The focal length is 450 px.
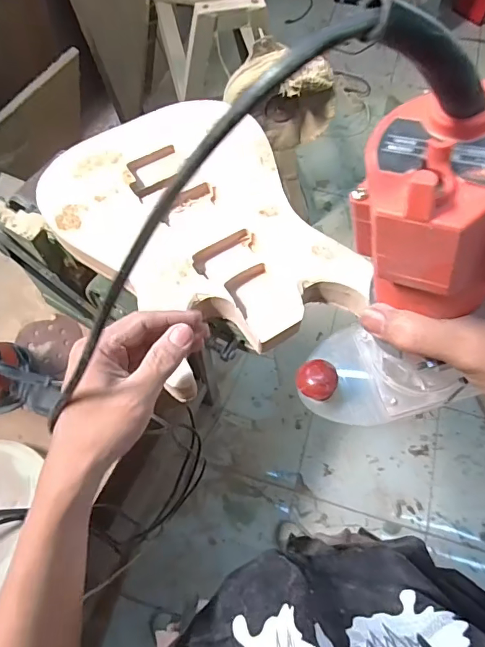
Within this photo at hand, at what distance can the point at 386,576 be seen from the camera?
406 millimetres

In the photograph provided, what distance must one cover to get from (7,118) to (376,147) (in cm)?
127.6

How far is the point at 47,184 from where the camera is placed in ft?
1.840

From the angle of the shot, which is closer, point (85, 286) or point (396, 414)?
point (396, 414)

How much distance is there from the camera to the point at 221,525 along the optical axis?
129.5cm

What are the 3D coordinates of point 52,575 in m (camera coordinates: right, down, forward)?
(-0.128, 0.170, 0.300)

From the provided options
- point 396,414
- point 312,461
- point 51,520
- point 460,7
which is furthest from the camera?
point 460,7

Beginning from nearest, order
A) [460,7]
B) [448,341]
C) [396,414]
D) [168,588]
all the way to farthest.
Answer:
[448,341] < [396,414] < [168,588] < [460,7]

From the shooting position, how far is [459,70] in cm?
15.8

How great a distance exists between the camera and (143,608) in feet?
3.957

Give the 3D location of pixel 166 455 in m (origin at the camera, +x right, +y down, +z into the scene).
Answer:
(-0.201, 0.347, 1.170)

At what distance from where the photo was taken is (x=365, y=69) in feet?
7.244

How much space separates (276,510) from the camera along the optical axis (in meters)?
1.313

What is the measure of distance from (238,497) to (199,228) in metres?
1.025

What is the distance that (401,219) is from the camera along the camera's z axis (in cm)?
17.2

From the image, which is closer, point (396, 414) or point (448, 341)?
point (448, 341)

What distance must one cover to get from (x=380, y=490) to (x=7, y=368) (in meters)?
1.124

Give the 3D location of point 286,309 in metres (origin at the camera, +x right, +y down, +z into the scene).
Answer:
(0.048, -0.015, 0.484)

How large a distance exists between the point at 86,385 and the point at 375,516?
1.256 meters

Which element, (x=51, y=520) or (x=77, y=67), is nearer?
(x=51, y=520)

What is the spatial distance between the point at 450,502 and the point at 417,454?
0.515ft

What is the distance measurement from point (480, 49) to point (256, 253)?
2502 millimetres

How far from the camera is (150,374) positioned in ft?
1.012
